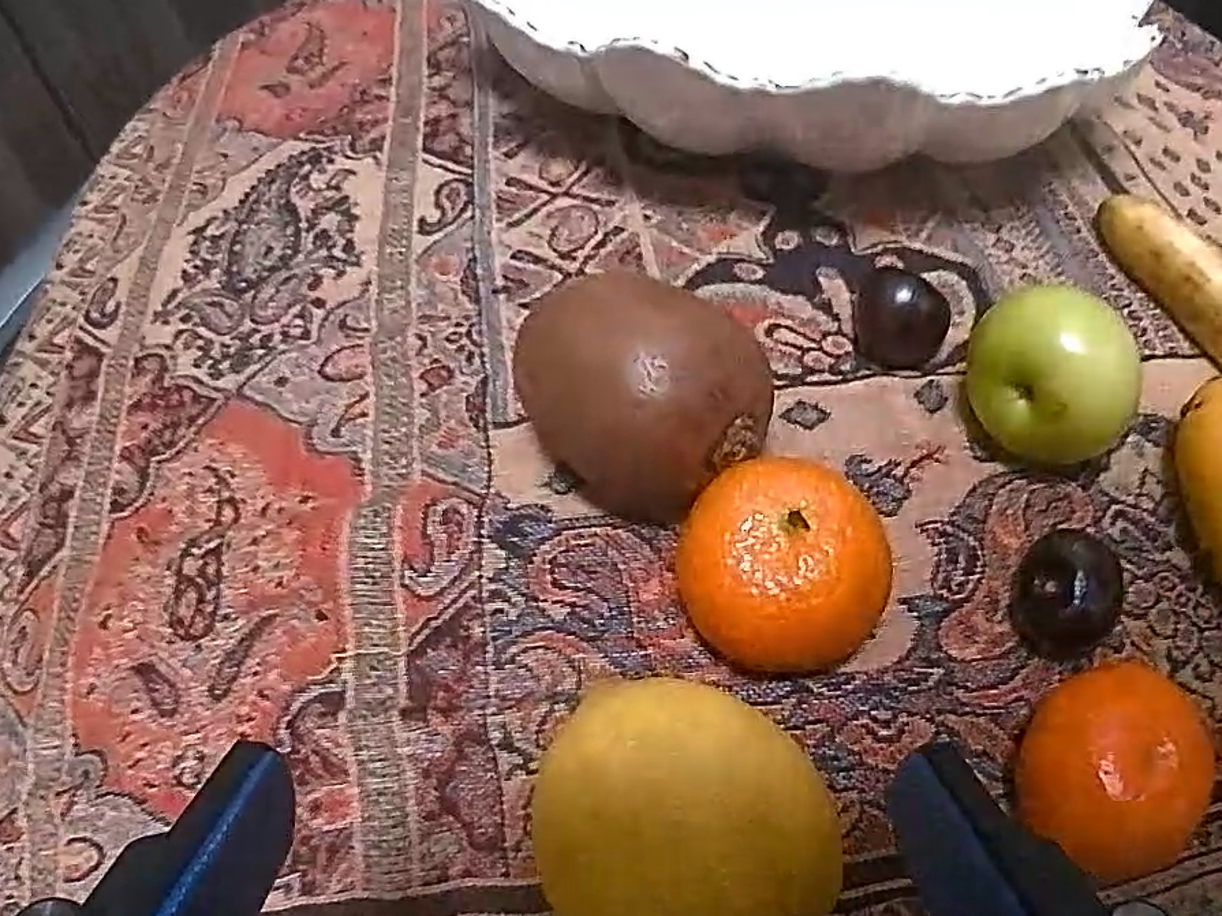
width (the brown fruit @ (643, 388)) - 5.7 cm
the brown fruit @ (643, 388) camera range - 17.9 cm
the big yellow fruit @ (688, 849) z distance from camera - 12.9 cm
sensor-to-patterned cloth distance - 22.8 cm
